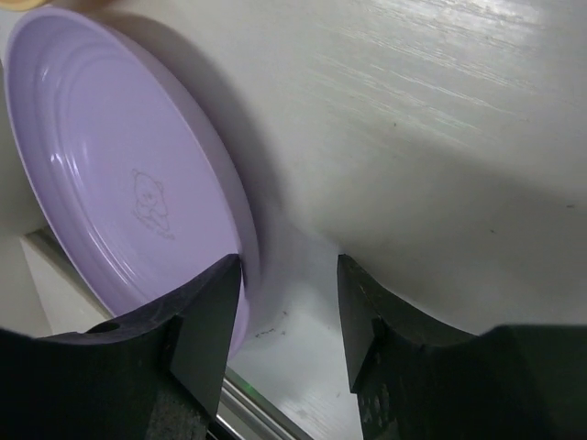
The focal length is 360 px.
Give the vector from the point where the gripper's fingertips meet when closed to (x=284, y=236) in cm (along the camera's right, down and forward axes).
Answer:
(-0.2, -1.1, 1.2)

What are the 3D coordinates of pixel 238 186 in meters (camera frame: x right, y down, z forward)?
(-0.025, -0.012, 0.141)

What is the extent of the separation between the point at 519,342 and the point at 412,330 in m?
0.042

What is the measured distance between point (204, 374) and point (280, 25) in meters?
0.111

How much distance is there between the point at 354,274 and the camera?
0.117 meters

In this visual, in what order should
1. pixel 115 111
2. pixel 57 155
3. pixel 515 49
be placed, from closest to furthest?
1. pixel 515 49
2. pixel 115 111
3. pixel 57 155

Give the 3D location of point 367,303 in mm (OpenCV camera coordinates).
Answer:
(17, 22, 92)

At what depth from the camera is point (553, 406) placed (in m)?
0.029

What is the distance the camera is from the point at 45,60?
184 millimetres

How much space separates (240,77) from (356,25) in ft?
0.169

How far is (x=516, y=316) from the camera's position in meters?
0.115

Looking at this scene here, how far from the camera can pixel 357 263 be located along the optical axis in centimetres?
13.7

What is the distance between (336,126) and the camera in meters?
0.124

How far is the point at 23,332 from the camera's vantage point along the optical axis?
17.96 inches

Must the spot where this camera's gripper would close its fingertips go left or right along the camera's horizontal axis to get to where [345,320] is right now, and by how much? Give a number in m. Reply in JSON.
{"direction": "right", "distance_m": 0.020}

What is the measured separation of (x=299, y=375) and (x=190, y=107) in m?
0.152

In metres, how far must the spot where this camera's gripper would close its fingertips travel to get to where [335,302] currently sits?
0.030

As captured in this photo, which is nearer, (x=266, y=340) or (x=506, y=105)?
(x=506, y=105)

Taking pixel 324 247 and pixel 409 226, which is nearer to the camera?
pixel 409 226

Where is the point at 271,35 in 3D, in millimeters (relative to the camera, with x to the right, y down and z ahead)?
(-11, -63, 124)

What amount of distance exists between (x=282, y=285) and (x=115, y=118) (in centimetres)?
12.5

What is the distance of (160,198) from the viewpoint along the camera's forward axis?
200 mm

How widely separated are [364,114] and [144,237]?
172mm

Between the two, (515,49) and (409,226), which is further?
(409,226)

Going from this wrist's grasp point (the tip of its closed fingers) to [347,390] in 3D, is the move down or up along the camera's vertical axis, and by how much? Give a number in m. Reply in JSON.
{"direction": "down", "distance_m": 0.069}

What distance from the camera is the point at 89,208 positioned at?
9.91 inches

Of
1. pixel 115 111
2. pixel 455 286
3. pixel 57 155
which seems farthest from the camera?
pixel 57 155
